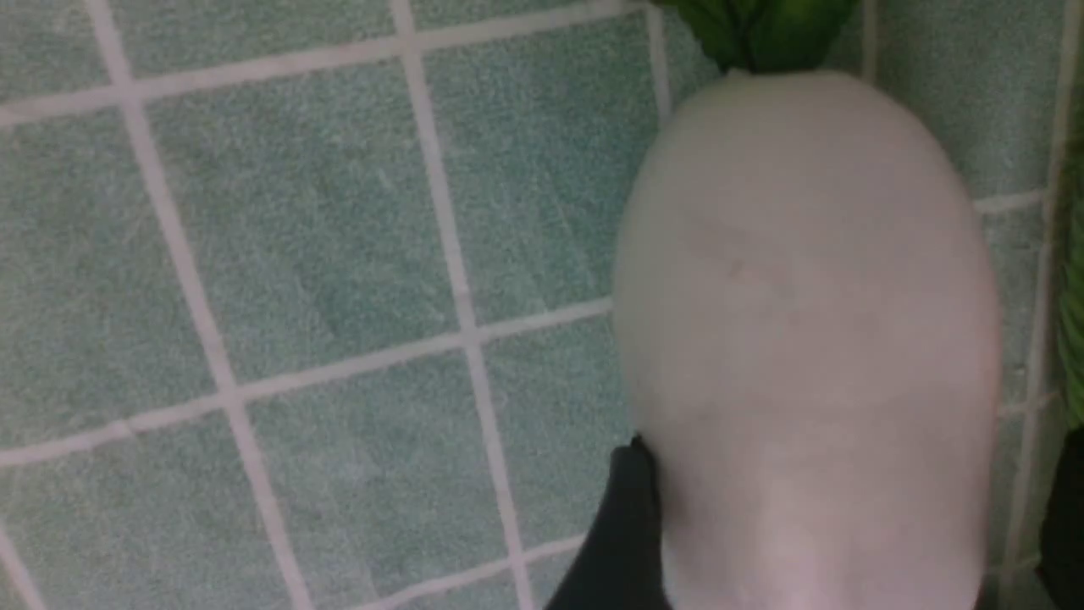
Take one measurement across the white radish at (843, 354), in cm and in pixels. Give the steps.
True span ≈ 5.4 cm
Edges: (616, 334), (999, 368)
Apparent span = √((999 − 616)² + (368 − 334)²) = 385 px
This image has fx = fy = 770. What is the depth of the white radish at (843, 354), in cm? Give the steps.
Depth = focal length × true span ÷ apparent span = 770 × 5.4 ÷ 385 = 10.8 cm
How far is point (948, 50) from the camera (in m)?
0.14
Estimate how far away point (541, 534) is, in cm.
15.2
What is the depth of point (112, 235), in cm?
11.3
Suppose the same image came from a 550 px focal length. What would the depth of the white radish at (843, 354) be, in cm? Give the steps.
Depth = focal length × true span ÷ apparent span = 550 × 5.4 ÷ 385 = 7.7 cm
